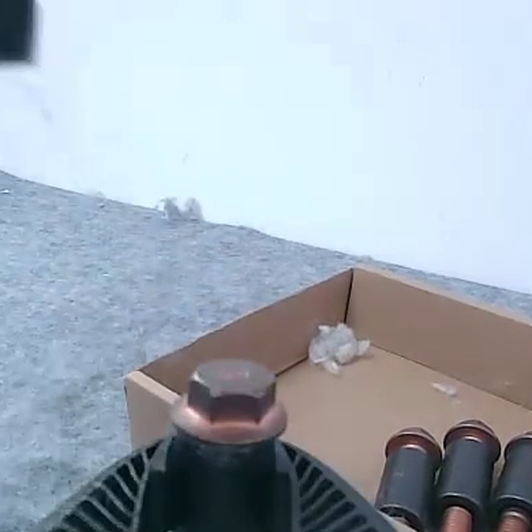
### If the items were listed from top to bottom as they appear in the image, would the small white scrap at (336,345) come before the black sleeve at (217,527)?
Yes.

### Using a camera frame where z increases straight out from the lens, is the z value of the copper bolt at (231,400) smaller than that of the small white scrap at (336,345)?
Yes.

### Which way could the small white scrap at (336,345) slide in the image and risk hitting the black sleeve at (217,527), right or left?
Left.

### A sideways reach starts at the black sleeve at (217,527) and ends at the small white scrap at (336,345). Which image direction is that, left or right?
Right.

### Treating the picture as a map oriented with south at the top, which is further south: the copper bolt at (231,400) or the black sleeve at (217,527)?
The copper bolt.

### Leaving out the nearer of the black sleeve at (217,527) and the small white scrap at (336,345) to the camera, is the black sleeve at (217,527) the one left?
No.

